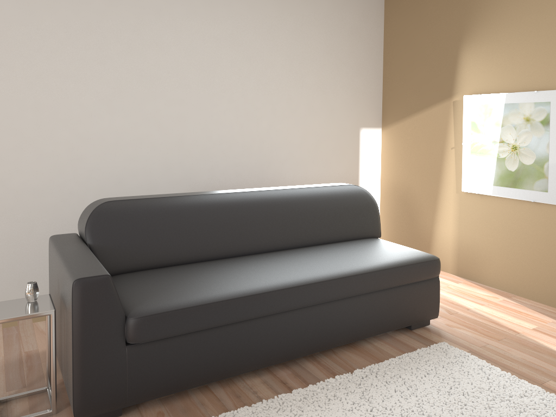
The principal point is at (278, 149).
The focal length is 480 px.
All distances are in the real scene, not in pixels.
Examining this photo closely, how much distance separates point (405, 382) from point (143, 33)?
291cm

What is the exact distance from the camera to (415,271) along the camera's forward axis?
115 inches

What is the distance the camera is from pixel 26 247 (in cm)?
329

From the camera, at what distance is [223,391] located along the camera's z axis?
2.31m

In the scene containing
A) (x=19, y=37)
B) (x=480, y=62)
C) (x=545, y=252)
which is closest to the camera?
(x=19, y=37)

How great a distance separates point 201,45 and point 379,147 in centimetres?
214

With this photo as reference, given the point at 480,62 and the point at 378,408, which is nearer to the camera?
the point at 378,408

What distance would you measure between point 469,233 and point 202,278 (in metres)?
2.54

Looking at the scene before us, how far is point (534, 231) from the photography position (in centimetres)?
356

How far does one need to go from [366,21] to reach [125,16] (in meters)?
2.37

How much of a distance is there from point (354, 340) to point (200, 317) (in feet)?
3.31

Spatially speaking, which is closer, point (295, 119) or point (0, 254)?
point (0, 254)

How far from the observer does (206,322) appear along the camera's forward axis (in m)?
2.21

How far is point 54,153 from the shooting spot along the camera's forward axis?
335cm

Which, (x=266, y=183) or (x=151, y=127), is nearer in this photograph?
(x=151, y=127)

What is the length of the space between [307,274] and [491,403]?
104 cm

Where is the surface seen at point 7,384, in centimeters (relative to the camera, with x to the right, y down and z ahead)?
(-133, 115, 235)

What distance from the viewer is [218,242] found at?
2.89 meters

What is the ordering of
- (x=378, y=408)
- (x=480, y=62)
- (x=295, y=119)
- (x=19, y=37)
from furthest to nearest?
(x=295, y=119) > (x=480, y=62) > (x=19, y=37) > (x=378, y=408)

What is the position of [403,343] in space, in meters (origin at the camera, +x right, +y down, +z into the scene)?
(0.75, 1.15, 2.84)

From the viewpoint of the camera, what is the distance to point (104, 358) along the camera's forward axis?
2.01 meters

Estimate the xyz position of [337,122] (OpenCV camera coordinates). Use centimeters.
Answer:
(58, -26, 463)

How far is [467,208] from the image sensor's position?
160 inches
